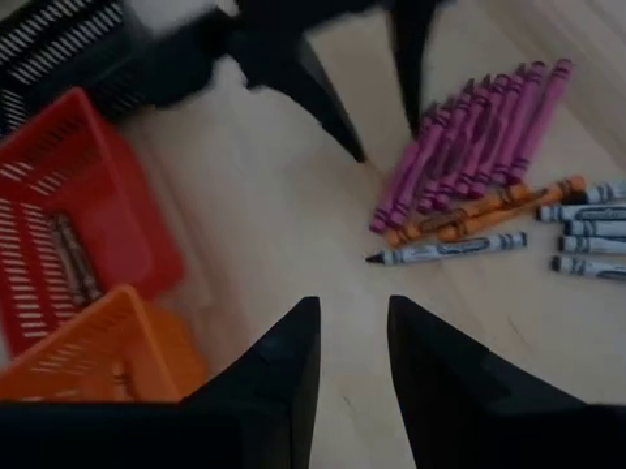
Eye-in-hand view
The horizontal and vertical correction to target the orange basket near column 127, row 338 is 13.4 centimeters left and 10.6 centimeters down.
Only counting the approach direction, the red basket near column 64, row 168 is forward of the fingertip plane by 23.0 centimeters.
The gap between the jaw tips and the brown-orange crayon stick near column 567, row 186 is about 18.7 centimeters.
The separation between the fingertips and the grey-white crayon near column 496, row 242 measures 16.1 centimeters.
Only counting the approach direction, the orange basket near column 127, row 338 is forward of the fingertip plane by 14.3 centimeters.
